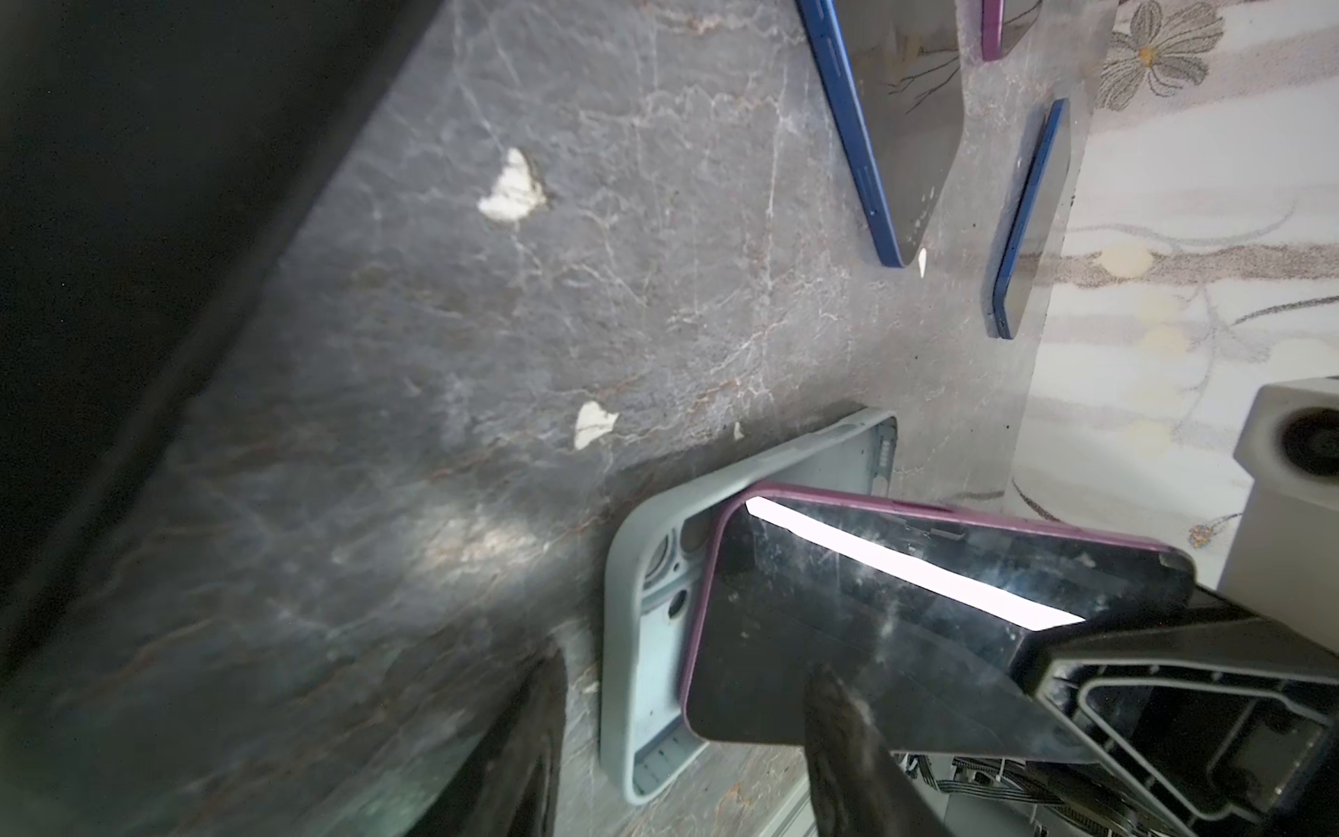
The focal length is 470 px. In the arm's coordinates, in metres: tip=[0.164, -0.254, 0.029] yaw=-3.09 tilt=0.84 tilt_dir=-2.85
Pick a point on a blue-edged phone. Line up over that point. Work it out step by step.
Blue-edged phone: at (1048, 172)
Going straight down, the gripper lands at: (636, 648)
Error right in the picture: about 0.377 m
Error up in the picture: about 0.133 m
Picture right, in the arm's axes = (cos(yaw), sin(yaw)) = (cos(-3.09), sin(-3.09)) = (-0.999, -0.052)
Picture up, in the arm's axes = (-sin(yaw), cos(yaw)) = (0.052, -0.999)
Move = error right * picture right + error up * picture up = 0.377 * (-0.999, -0.052) + 0.133 * (0.052, -0.999) = (-0.370, -0.152) m
Target = tip + move = (0.164, -0.254) + (-0.370, -0.152) = (-0.206, -0.406) m
Length of the move = sqrt((-0.370)^2 + (-0.152)^2) = 0.400 m
Lined up to begin with (within 0.02 m)? 0.400 >= 0.02, so no
